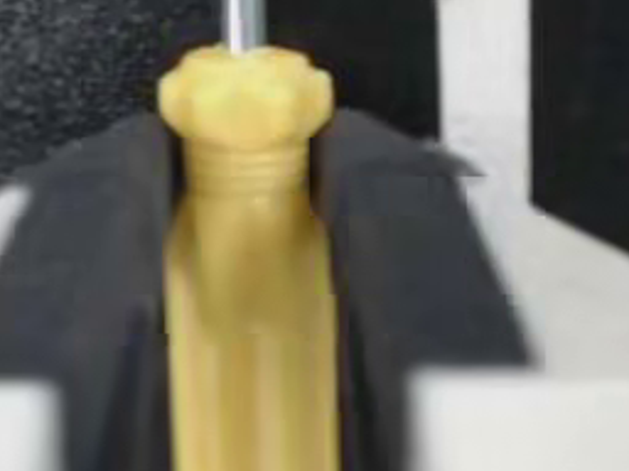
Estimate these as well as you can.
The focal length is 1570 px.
Can you tell how far the screwdriver at column 254, row 361 is from the camera?

13.2 centimeters

Would you say the surface at column 546, row 89 or the surface at column 249, row 246 is farther from the camera?

the surface at column 546, row 89

Next: the surface at column 251, row 121 or the surface at column 406, row 89, which is closer to the camera?

the surface at column 251, row 121

What distance separates the surface at column 146, row 1 from the screwdriver at column 254, row 361?

5.0 centimeters

What's the z-distance of the surface at column 578, row 114 from the camera?

16.7 centimeters

